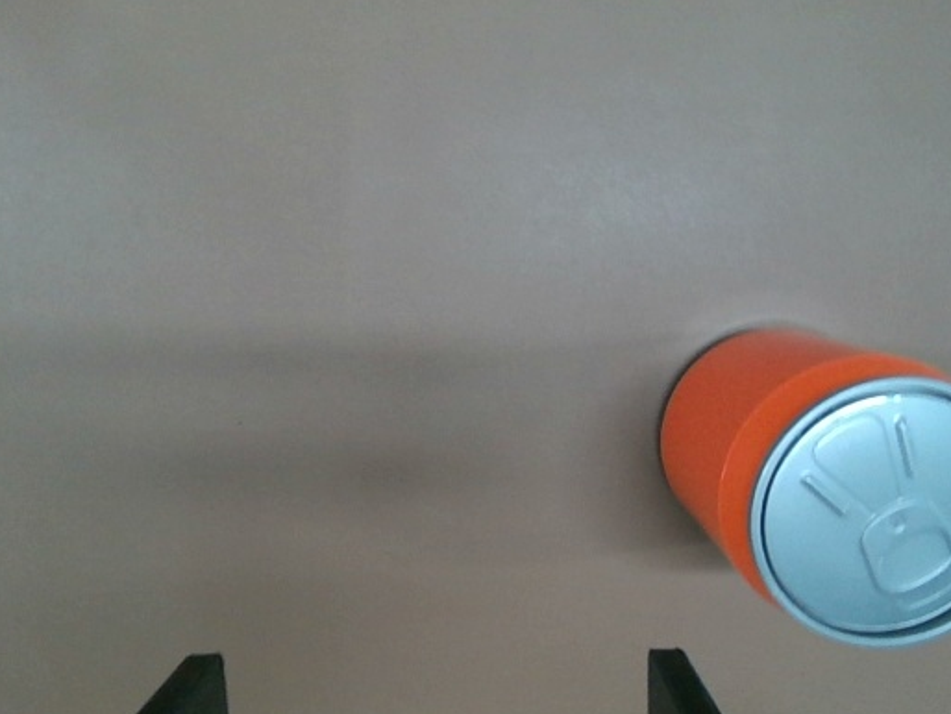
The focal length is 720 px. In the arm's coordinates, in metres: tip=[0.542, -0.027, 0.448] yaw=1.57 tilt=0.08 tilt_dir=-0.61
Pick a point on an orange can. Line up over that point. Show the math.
Orange can: pixel (815, 481)
Spot straight below the gripper: (491, 374)
Offset right in the picture ≈ 0.194 m
Offset up in the picture ≈ -0.036 m
Picture right, in the arm's axes = (cos(yaw), sin(yaw)) = (cos(1.57), sin(1.57)) = (0.001, 1.000)
Picture up, in the arm's axes = (-sin(yaw), cos(yaw)) = (-1.000, 0.001)
Move = offset right × picture right + offset up × picture up = 0.194 × (0.001, 1.000) + (-0.036) × (-1.000, 0.001) = (0.036, 0.194) m
Goal = tip + move = (0.542, -0.027) + (0.036, 0.194) = (0.578, 0.167) m
Length of the move = √(0.036² + 0.194²) = 0.197 m
Lined up already (within 0.02 m)? 0.197 ≥ 0.02, so no
